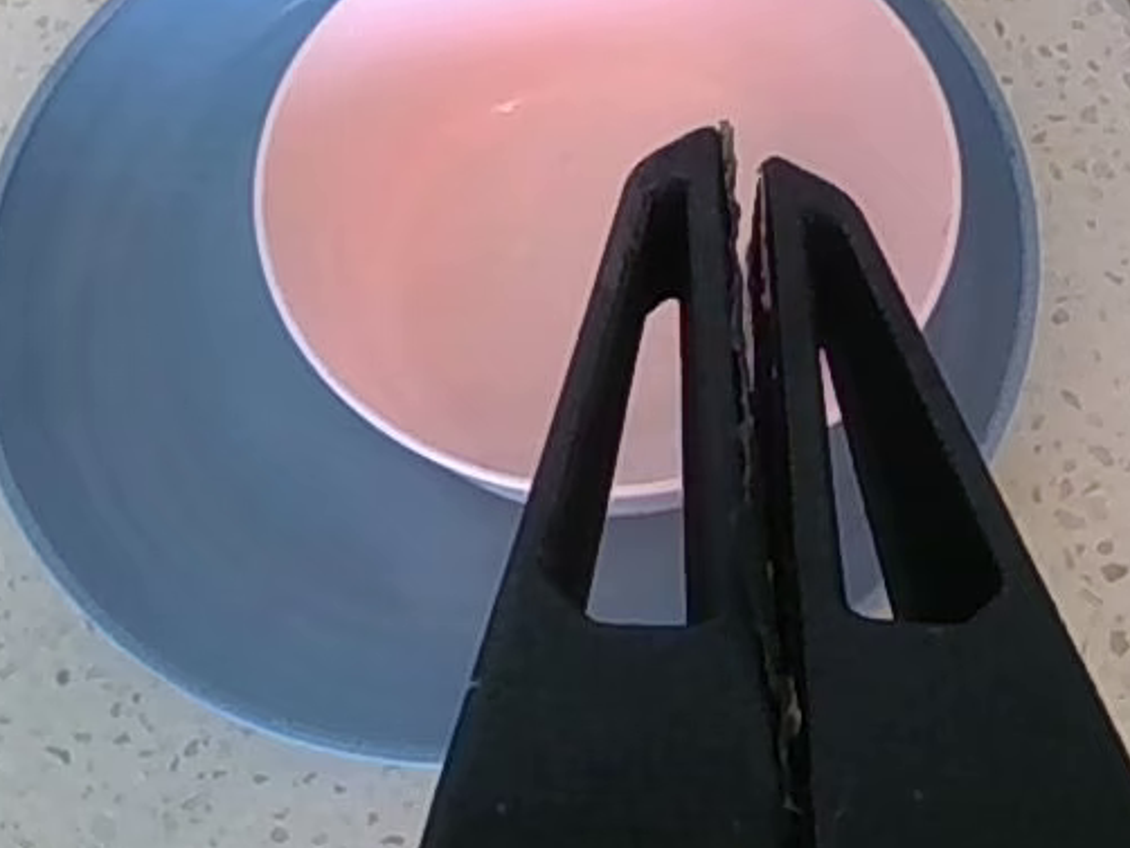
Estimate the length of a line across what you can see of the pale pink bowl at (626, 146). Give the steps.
Actual size: about 11.9 cm
Endpoints: (275, 297), (904, 27)
Size in the image = sqrt((904 - 275)^2 + (297 - 27)^2) = 685 px
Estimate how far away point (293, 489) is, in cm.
26.8
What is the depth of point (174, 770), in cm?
25.4
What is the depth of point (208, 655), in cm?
24.1
